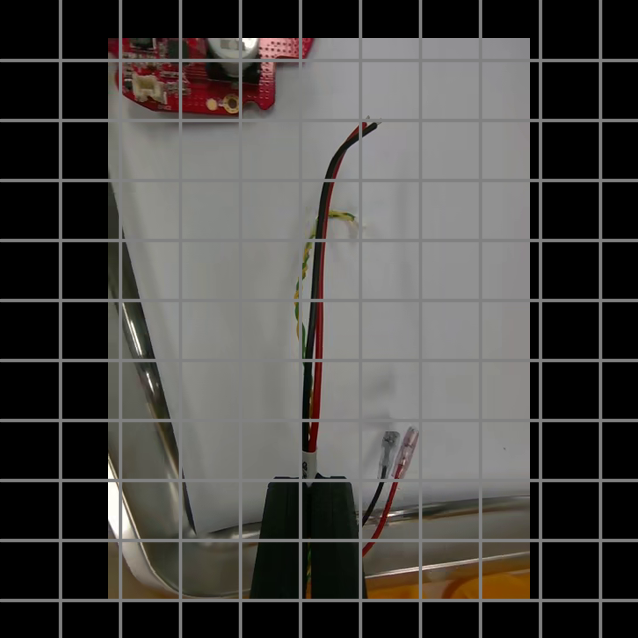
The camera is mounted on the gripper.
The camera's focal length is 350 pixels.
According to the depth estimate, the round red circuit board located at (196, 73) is 11.4 centimetres from the camera.
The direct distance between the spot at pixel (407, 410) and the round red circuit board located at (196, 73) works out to 16.1 centimetres.
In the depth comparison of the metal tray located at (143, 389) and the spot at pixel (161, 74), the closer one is the spot at pixel (161, 74).
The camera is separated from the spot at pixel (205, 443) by 16.8 centimetres.
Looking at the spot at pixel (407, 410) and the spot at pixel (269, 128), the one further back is the spot at pixel (407, 410).
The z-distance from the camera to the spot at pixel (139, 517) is 14.9 centimetres.
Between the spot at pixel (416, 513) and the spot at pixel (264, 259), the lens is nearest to the spot at pixel (264, 259).
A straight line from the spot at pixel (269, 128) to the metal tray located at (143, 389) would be 12.0 centimetres long.
